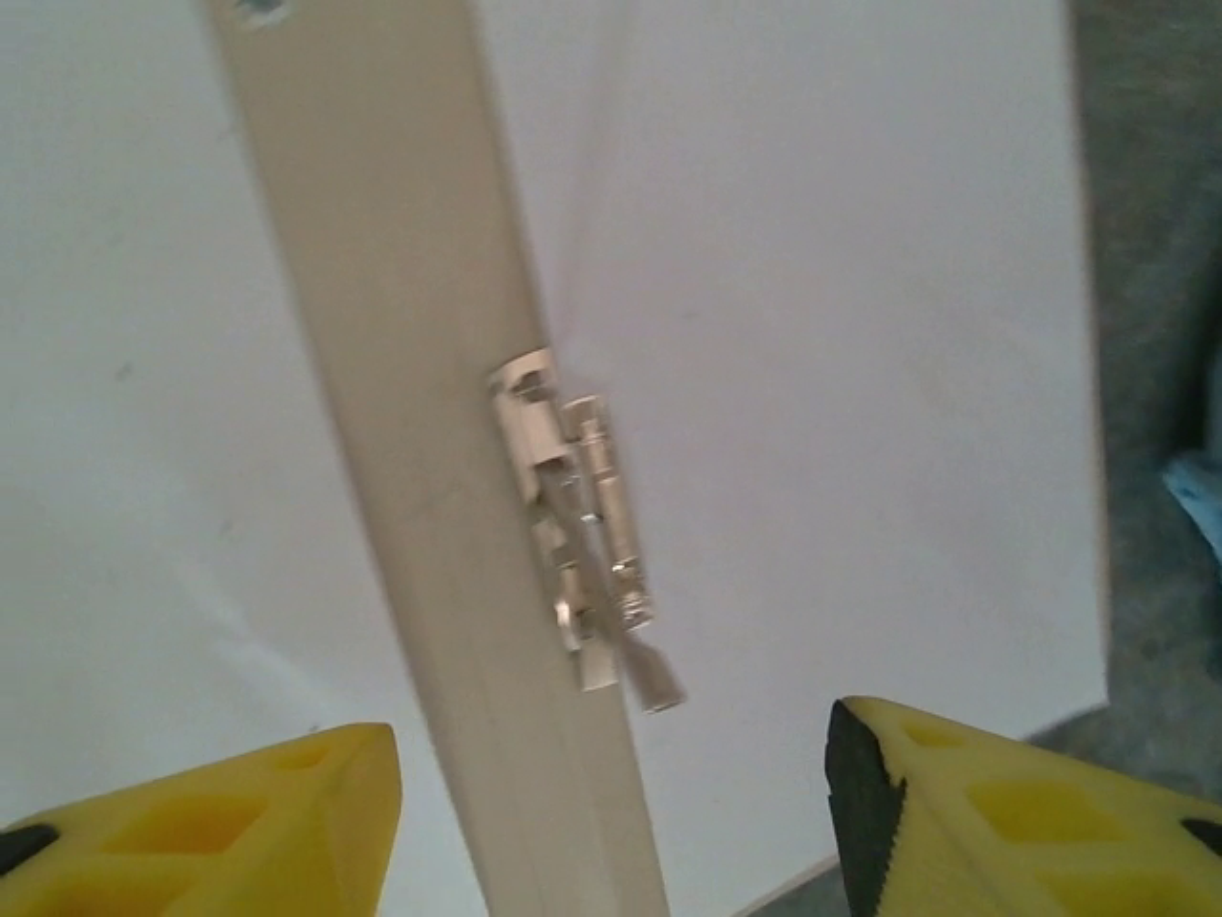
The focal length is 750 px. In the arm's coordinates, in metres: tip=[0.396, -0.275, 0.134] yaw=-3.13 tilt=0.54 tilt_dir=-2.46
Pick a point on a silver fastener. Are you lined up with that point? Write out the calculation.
Silver fastener: at (577, 526)
Where the gripper would land: (426, 543)
Offset right in the picture ≈ 0.042 m
Offset up in the picture ≈ 0.001 m
Picture right, in the arm's axes = (cos(yaw), sin(yaw)) = (cos(-3.13), sin(-3.13)) = (-1.000, -0.012)
Picture up, in the arm's axes = (-sin(yaw), cos(yaw)) = (0.012, -1.000)
Move = offset right × picture right + offset up × picture up = 0.042 × (-1.000, -0.012) + 0.001 × (0.012, -1.000) = (-0.042, -0.002) m
Target = tip + move = (0.396, -0.275) + (-0.042, -0.002) = (0.354, -0.277) m
Distance to move = √((-0.042)² + (-0.002)²) = 0.042 m
Lined up (within 0.02 m)? 0.042 ≥ 0.02, so no
